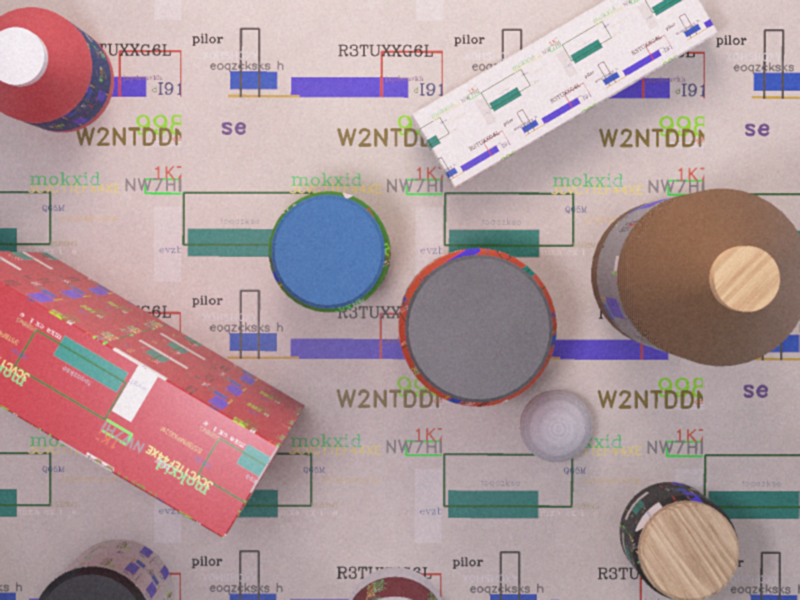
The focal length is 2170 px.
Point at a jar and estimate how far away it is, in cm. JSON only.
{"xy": [477, 327], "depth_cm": 118.6}
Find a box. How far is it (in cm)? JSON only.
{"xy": [135, 391], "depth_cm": 102.0}
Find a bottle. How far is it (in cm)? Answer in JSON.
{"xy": [51, 71], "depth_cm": 116.5}
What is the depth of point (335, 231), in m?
1.16
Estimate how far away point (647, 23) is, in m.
1.26
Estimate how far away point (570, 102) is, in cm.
126.3
